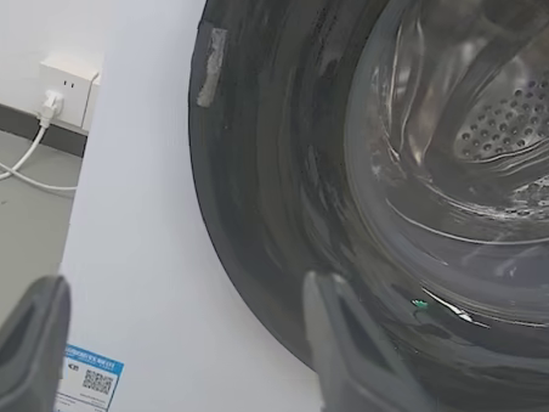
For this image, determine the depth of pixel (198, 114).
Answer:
14.8 in.
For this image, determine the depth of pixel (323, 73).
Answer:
14.9 in.
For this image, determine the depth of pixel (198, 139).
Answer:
15.2 in.
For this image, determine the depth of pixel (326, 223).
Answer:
16.9 in.
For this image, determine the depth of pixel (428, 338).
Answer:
18.2 in.
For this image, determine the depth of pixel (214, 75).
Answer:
14.2 in.
